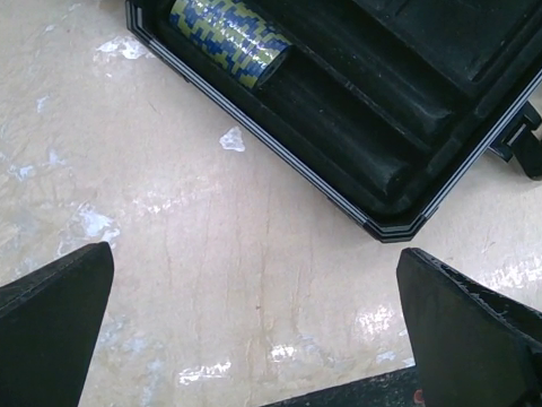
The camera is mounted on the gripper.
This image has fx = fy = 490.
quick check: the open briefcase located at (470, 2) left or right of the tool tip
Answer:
right
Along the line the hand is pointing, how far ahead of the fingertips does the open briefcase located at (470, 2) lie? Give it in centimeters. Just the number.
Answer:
21.6
